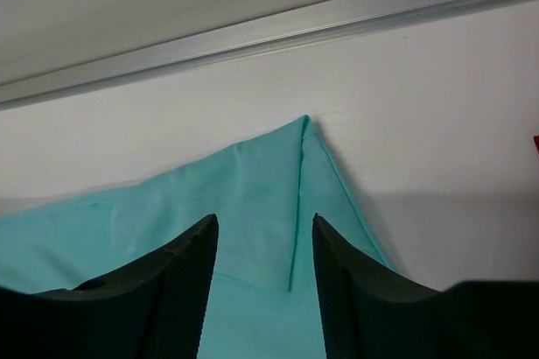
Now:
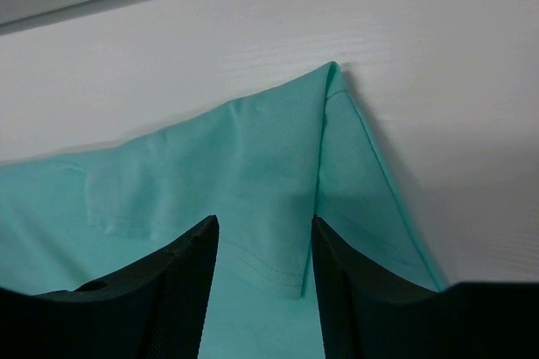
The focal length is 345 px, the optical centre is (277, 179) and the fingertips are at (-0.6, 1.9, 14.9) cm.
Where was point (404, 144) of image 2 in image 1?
[357, 169]
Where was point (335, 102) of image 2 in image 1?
[309, 141]
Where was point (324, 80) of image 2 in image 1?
[300, 127]
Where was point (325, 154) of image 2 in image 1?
[303, 178]
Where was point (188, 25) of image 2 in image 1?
[198, 93]
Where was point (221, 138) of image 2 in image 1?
[227, 171]
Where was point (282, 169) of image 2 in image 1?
[272, 192]
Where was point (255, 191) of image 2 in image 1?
[252, 210]
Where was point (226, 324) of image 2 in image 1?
[227, 322]
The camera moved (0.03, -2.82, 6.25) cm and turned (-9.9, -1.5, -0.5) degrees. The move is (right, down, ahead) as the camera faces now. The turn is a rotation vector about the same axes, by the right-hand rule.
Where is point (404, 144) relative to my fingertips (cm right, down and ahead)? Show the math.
Match in image 1: (357, 169)
Lens distortion: small
Corrected for the turn = (357, 169) rotated by (9.9, 1.5, 0.5) degrees = (369, 109)
Disparity in x = 369 - 404 = -35 px
Pixels from centre = 369 - 277 = 92 px
Depth = (focal length · move right - pixels from centre · move ahead) / disparity = (345 · 0.03 - 92 · 6.25) / (-35) = (10.35 - 575) / (-35) = -564.65 / (-35) = 16.1 cm
Right of the camera = (x - centre x) · depth / focal length = (404 - 277) · 16.1 / 345 = 5.9 cm
Down from the camera = (y - centre y) · depth / focal length = (144 - 179) · 16.1 / 345 = -1.6 cm
Offset = (right, down, depth) - fingertips = (5.9, -1.6, 16.1) - (-0.6, 1.9, 14.9) = (6.5, -3.5, 1.2) cm
Between the fingers? no
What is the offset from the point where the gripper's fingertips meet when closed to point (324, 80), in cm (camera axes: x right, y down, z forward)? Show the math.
Match in image 1: (300, 127)
Lens distortion: small
Corrected for the turn = (300, 127) rotated by (9.9, 1.5, 0.5) degrees = (311, 64)
Disparity in y = 64 - 80 = -16 px
Pixels from centre = 64 - 179 = -115 px
Depth = (focal length · move down - pixels from centre · move ahead) / disparity = (345 · (-2.82) - (-115) · 6.25) / (-16) = (-972.9 - (-718.75)) / (-16) = -254.15 / (-16) = 15.9 cm
Right of the camera = (x - centre x) · depth / focal length = (324 - 277) · 15.9 / 345 = 2.2 cm
Down from the camera = (y - centre y) · depth / focal length = (80 - 179) · 15.9 / 345 = -4.6 cm
Offset = (right, down, depth) - fingertips = (2.2, -4.6, 15.9) - (-0.6, 1.9, 14.9) = (2.8, -6.5, 1.0) cm
Between the fingers? no
